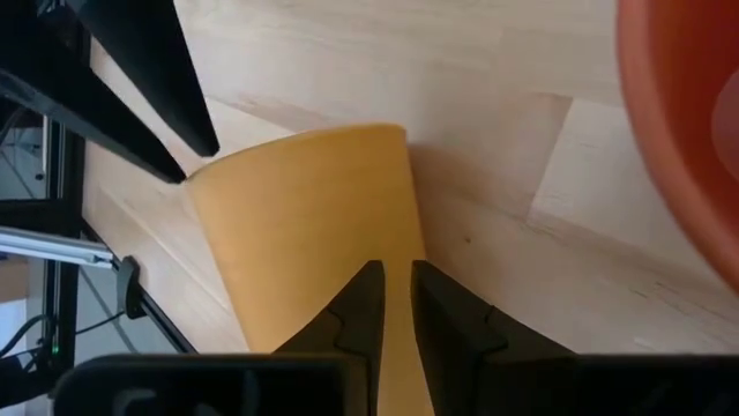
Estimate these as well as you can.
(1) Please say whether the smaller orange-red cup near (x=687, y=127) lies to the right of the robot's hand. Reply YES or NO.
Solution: YES.
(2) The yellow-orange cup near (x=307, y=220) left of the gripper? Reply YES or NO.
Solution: YES.
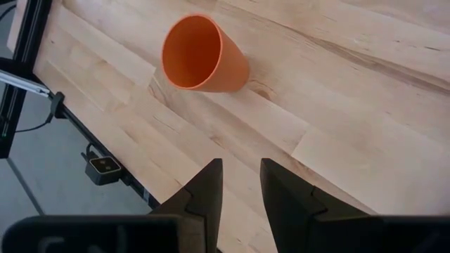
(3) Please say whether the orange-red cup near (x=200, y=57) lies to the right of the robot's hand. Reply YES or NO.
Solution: NO.
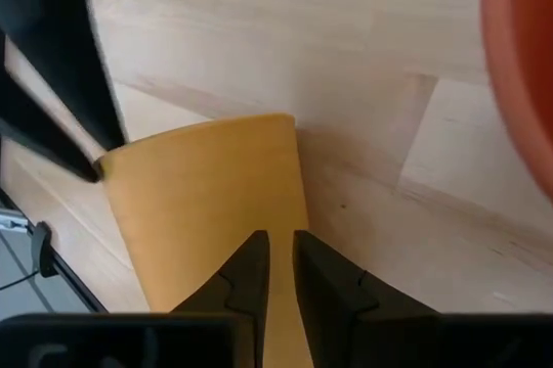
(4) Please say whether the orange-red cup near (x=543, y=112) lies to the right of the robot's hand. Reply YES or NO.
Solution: YES.
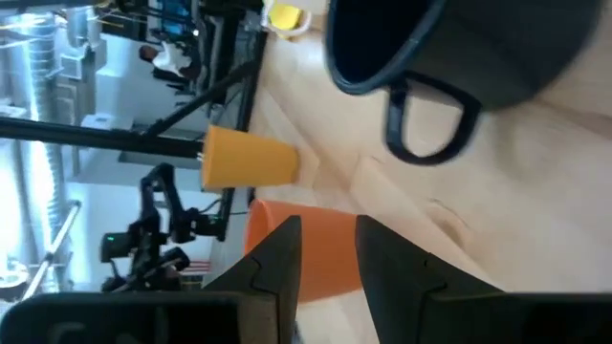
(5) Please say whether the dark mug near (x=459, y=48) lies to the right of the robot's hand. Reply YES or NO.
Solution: YES.
